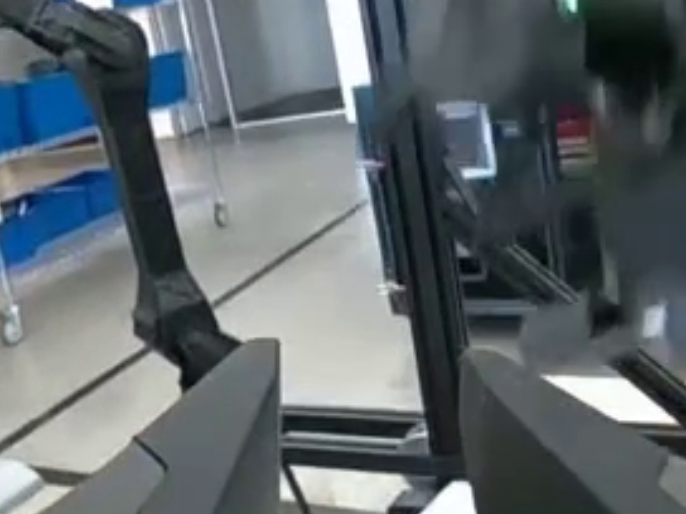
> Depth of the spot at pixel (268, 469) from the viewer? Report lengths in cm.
8.5 centimeters.
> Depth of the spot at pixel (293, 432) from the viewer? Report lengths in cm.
76.7 centimeters.
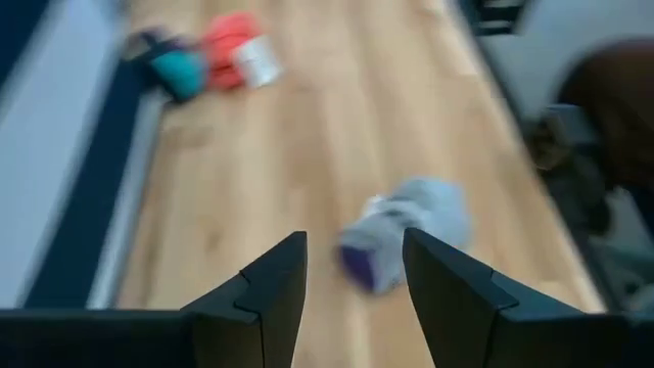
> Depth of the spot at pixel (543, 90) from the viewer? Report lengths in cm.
125.1 centimeters.
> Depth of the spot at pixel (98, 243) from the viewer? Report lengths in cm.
26.4 centimeters.
